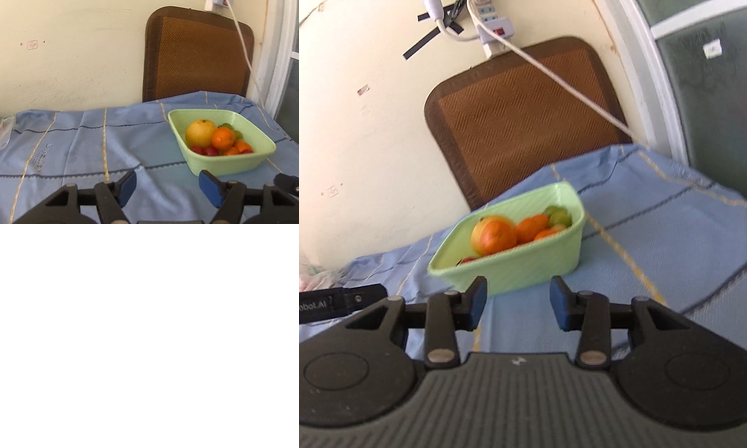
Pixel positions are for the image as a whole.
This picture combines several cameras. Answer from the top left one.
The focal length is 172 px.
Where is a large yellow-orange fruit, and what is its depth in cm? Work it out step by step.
Position in the image: (200, 133)
Edges: (200, 147), (201, 119)
Apparent size = √((201 − 200)² + (147 − 119)²) = 28 px
Real size ≈ 5.0 cm
Depth = focal length × real size ÷ apparent size = 172 × 5.0 ÷ 28 = 30.7 cm
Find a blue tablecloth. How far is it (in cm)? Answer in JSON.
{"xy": [74, 141], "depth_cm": 30.9}
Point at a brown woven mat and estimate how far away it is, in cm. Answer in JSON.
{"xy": [198, 56], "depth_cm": 45.5}
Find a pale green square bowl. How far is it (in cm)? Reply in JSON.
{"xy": [225, 164], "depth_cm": 23.6}
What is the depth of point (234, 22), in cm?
42.1
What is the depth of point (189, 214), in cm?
19.6
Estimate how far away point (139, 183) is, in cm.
23.7
